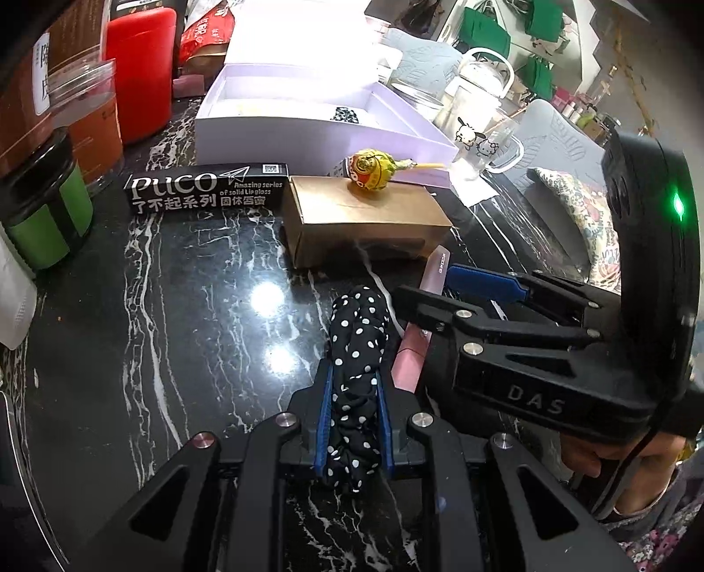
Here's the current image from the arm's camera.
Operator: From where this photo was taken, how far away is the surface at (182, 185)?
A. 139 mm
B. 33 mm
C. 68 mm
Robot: A.
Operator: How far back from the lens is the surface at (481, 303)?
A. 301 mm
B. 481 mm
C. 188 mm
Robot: C.
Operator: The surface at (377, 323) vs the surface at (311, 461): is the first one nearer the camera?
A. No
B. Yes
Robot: A.
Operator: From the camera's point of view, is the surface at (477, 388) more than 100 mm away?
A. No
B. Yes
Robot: A.
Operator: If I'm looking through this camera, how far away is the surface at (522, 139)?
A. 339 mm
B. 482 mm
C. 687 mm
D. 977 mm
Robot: B.
